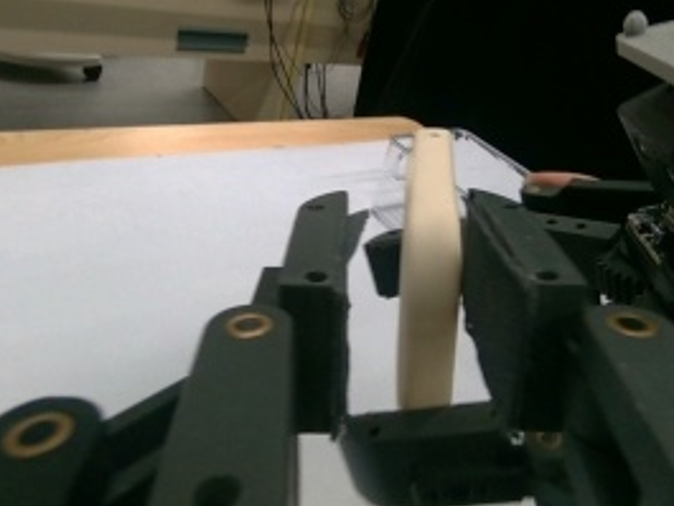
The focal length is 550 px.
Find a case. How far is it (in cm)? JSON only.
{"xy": [428, 270], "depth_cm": 10.7}
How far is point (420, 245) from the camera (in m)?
0.11
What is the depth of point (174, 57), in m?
1.53
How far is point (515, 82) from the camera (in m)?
1.41
